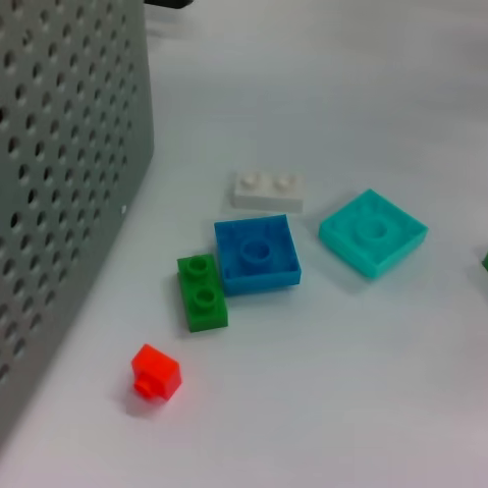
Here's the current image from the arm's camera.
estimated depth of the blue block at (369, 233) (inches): 10.3
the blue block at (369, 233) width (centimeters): 3.2
